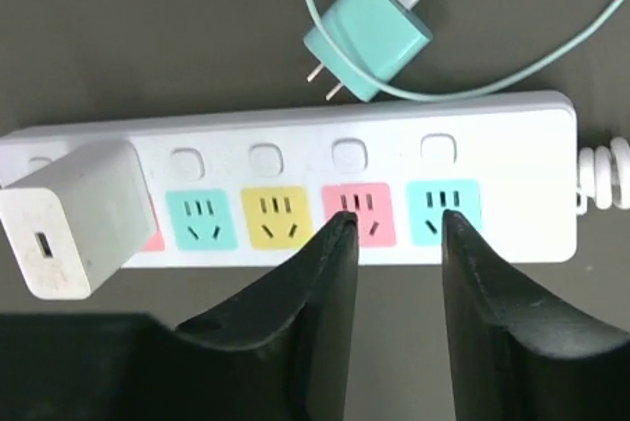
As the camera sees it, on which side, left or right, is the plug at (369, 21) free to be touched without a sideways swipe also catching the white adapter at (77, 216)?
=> Right.
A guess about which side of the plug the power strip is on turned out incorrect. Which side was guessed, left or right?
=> Right.
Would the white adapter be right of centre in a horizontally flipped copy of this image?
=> Yes.
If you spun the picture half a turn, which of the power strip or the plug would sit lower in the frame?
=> The plug.
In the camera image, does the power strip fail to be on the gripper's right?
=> Yes.
